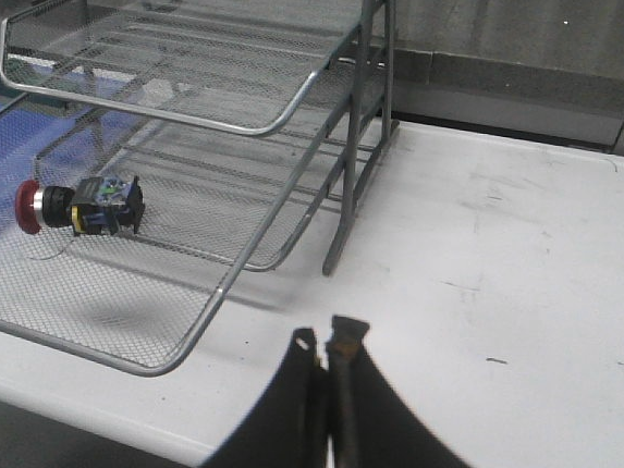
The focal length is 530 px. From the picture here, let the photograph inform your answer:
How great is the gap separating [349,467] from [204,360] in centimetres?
34.6

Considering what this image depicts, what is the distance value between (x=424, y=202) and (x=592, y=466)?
272 millimetres

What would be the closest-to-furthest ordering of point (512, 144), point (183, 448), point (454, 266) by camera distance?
point (183, 448)
point (454, 266)
point (512, 144)

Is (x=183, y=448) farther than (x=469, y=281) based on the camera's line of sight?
No

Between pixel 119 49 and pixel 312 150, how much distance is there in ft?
0.646

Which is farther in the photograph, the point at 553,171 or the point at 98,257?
the point at 553,171

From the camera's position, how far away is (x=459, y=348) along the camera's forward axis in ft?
1.317

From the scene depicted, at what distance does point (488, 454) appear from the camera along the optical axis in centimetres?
34.1

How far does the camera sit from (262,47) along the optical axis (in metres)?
0.450

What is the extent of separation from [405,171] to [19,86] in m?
0.365

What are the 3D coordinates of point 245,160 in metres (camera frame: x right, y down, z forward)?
(-0.072, -0.079, 0.575)

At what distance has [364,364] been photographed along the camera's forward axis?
0.095 meters

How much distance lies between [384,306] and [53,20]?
0.375 metres

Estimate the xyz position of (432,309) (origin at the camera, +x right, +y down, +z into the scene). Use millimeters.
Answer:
(98, 61, 430)

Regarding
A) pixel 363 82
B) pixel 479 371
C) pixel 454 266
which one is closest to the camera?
pixel 479 371

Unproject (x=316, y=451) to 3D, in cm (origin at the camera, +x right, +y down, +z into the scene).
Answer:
(0.1, 3.1, 7.7)

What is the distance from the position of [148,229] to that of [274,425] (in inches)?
17.09

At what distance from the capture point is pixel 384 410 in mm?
80

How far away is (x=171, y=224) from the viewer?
0.493 meters

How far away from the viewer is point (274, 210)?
35.4 cm

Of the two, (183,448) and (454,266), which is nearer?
(183,448)

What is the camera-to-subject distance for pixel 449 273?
46.0 centimetres

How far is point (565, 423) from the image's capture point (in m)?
0.355
